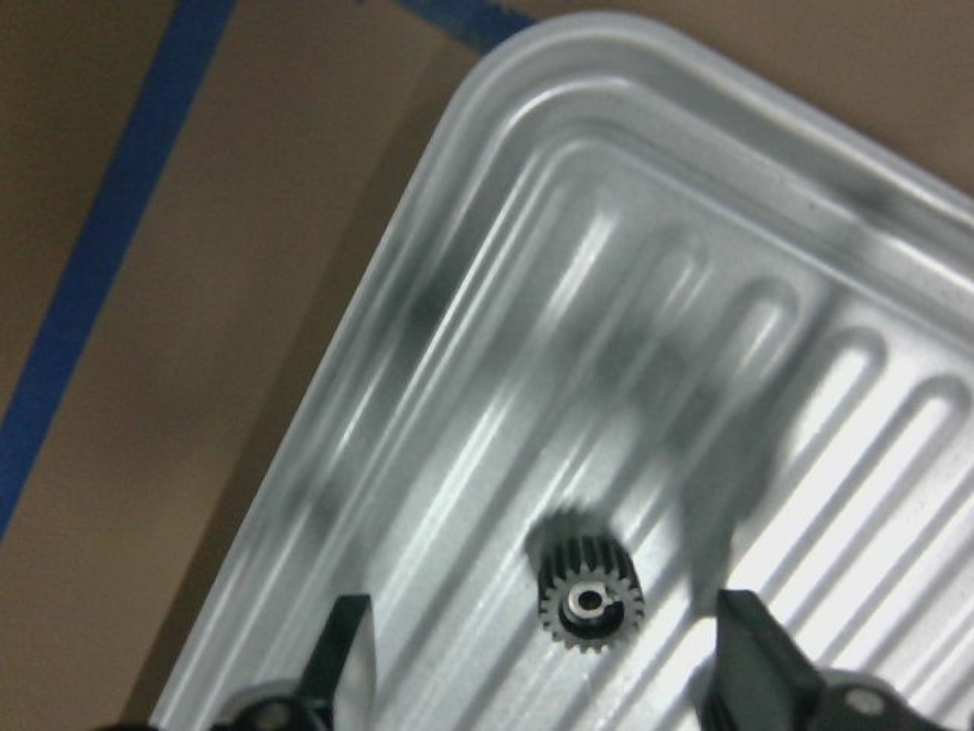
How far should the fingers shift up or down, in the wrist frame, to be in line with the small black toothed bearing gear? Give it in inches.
up 0.4 in
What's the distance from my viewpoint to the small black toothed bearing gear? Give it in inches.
5.9 in
